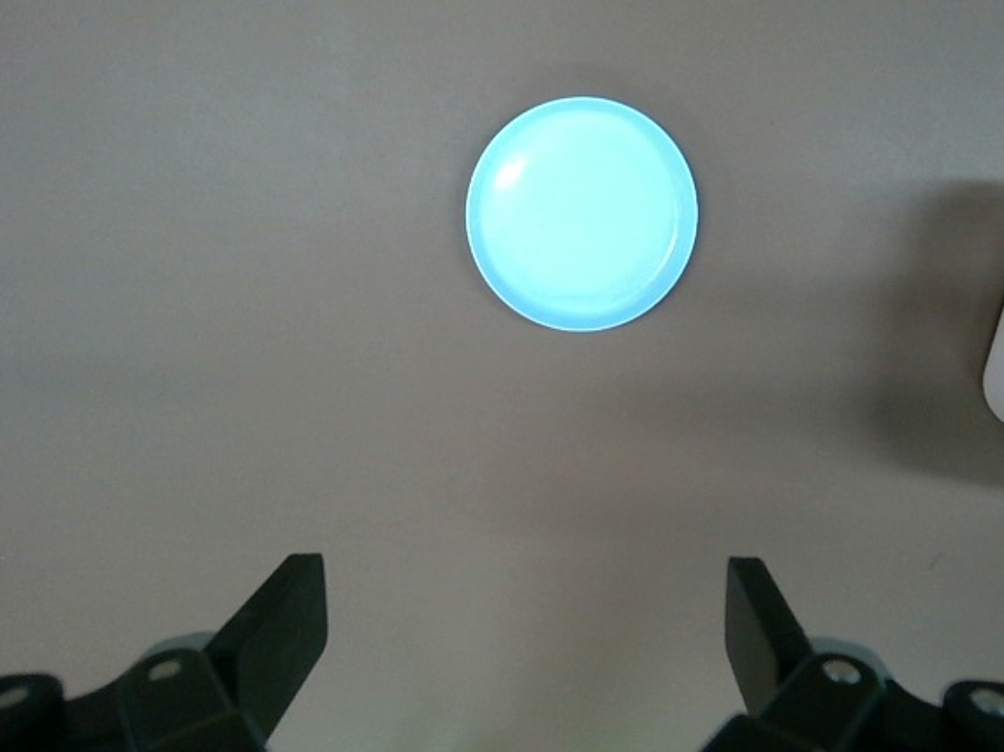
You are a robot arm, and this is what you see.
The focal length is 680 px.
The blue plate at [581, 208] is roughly 18.6 cm across.
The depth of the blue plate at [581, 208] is 56.0 cm.
